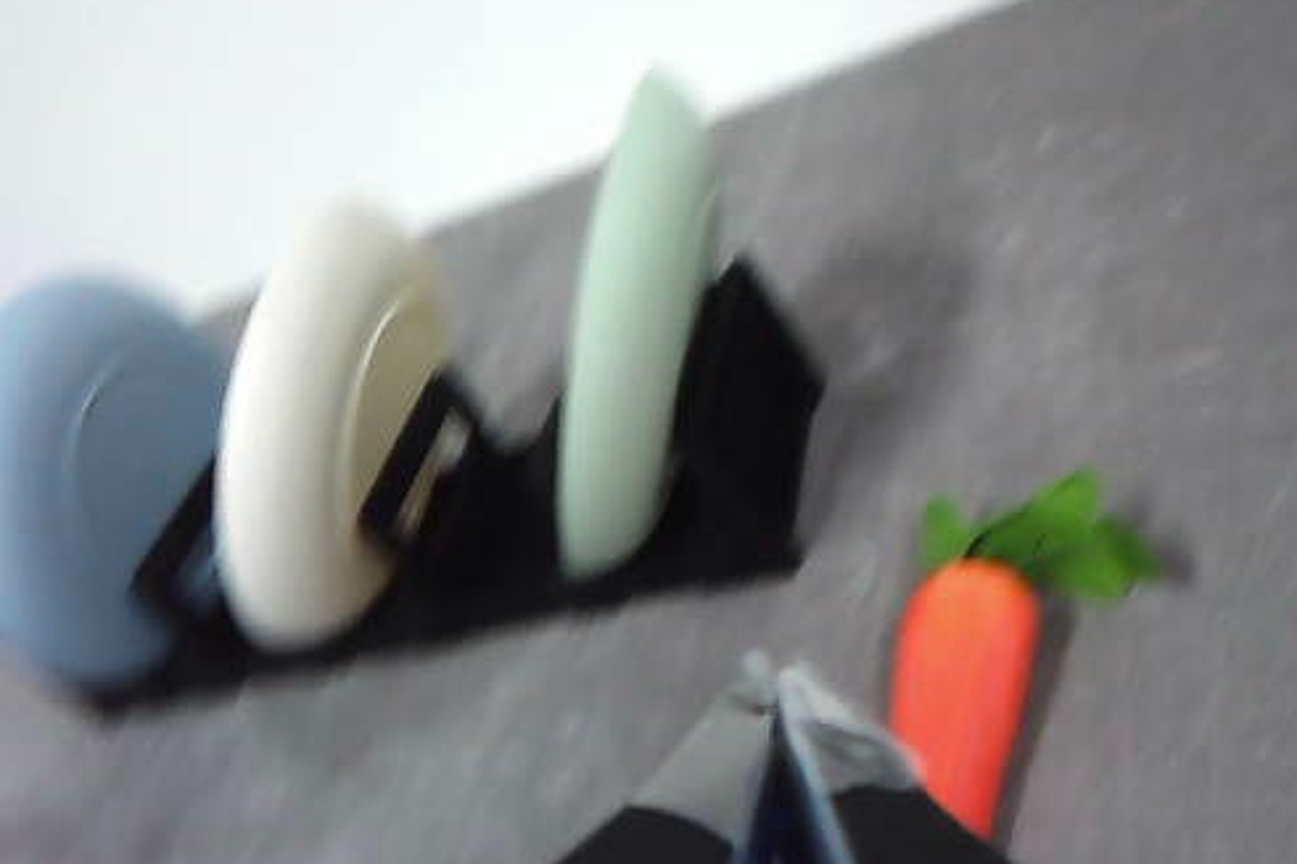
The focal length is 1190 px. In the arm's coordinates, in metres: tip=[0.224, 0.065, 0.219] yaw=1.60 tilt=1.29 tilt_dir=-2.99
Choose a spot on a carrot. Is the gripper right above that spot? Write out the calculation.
Carrot: pixel (970, 656)
Spot straight below the gripper: below the picture
Error right in the picture ≈ -0.010 m
Error up in the picture ≈ 0.153 m
Picture right, in the arm's axes = (cos(yaw), sin(yaw)) = (cos(1.60), sin(1.60)) = (-0.029, 1.000)
Picture up, in the arm's axes = (-sin(yaw), cos(yaw)) = (-1.000, -0.029)
Move = error right · picture right + error up · picture up = -0.010 · (-0.029, 1.000) + 0.153 · (-1.000, -0.029) = (-0.153, -0.014) m
Goal = tip + move = (0.224, 0.065) + (-0.153, -0.014) = (0.071, 0.051) m
Distance to move = √((-0.153)² + (-0.014)²) = 0.154 m
Lined up (within 0.02 m)? 0.154 ≥ 0.02, so no
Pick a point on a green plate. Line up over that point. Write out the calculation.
Green plate: pixel (632, 328)
Spot straight below the gripper: below the picture
Error right in the picture ≈ -0.079 m
Error up in the picture ≈ 0.231 m
Picture right, in the arm's axes = (cos(yaw), sin(yaw)) = (cos(1.60), sin(1.60)) = (-0.029, 1.000)
Picture up, in the arm's axes = (-sin(yaw), cos(yaw)) = (-1.000, -0.029)
Move = error right · picture right + error up · picture up = -0.079 · (-0.029, 1.000) + 0.231 · (-1.000, -0.029) = (-0.229, -0.086) m
Goal = tip + move = (0.224, 0.065) + (-0.229, -0.086) = (-0.005, -0.021) m
Distance to move = √((-0.229)² + (-0.086)²) = 0.245 m
Lined up to begin with (within 0.02 m)? 0.245 ≥ 0.02, so no
